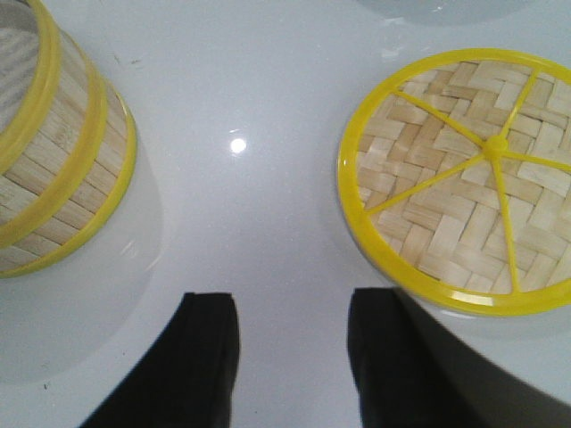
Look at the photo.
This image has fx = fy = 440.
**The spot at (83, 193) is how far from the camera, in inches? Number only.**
13.6

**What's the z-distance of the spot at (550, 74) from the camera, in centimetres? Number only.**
35.1

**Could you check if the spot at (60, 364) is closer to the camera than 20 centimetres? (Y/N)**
N

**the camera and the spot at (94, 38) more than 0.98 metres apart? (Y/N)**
N

